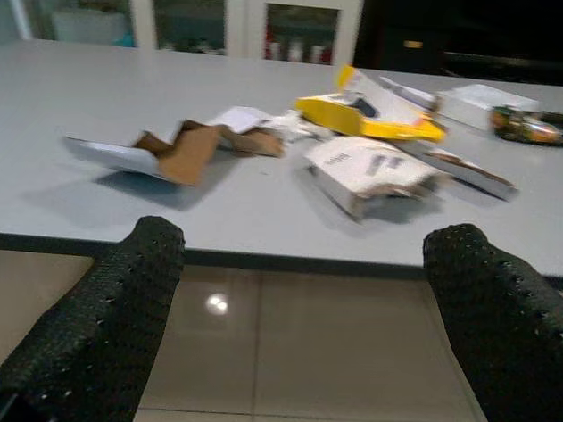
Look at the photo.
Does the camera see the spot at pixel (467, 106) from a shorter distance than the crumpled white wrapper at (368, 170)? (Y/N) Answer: N.
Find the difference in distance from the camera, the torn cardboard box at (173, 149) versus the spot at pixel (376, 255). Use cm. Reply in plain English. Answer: Something like 6.8 cm.
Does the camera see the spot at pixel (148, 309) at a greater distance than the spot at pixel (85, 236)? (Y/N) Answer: N.
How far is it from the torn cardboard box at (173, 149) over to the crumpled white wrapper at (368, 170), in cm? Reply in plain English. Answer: Around 17.9 cm.
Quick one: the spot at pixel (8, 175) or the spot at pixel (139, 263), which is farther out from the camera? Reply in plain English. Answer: It's the spot at pixel (8, 175).
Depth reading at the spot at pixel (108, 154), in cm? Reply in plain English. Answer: Looks like 26.8 cm.
